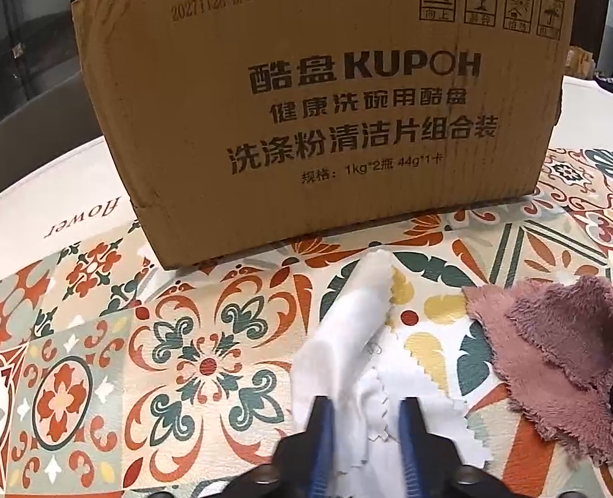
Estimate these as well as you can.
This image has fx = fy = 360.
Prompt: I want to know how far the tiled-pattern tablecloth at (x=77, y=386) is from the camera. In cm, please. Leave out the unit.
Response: 14.9

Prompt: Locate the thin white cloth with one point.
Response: (x=362, y=351)

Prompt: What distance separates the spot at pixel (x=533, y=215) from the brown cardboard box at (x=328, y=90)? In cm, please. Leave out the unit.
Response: 14.8

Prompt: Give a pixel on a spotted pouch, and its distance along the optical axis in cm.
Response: no spotted pouch in view

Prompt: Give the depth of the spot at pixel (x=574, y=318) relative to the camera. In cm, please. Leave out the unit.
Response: 11.2

